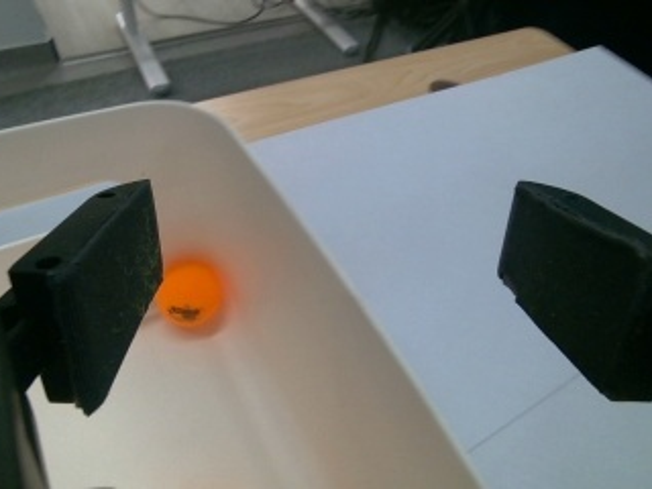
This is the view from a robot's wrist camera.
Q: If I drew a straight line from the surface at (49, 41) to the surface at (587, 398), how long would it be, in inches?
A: 72.6 in.
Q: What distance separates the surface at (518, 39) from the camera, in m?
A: 0.658 m.
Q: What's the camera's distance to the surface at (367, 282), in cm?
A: 33.0 cm.
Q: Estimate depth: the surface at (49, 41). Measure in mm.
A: 1494 mm.
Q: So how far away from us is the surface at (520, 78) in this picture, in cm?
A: 54.9 cm.
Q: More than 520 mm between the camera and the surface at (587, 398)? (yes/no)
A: No.
